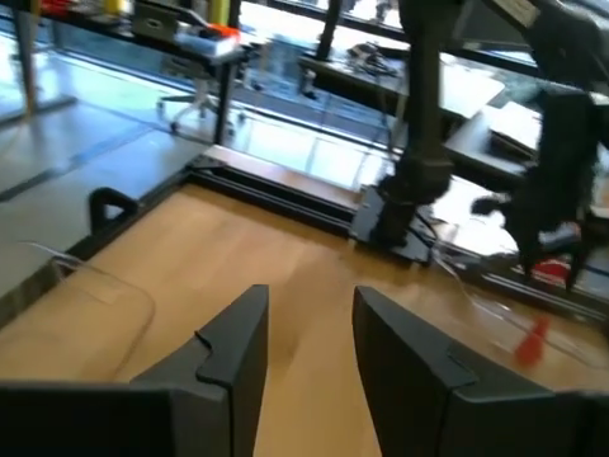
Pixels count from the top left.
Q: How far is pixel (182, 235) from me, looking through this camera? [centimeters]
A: Approximately 60 centimeters.
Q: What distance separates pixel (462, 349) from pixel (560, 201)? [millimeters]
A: Estimated: 439 millimeters.
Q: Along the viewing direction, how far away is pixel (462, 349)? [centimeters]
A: I'd say 7 centimeters.
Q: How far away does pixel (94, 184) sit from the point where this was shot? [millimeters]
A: Somewhere near 2099 millimeters.
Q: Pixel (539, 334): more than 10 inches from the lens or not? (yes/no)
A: yes
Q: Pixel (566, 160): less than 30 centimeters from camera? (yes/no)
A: no
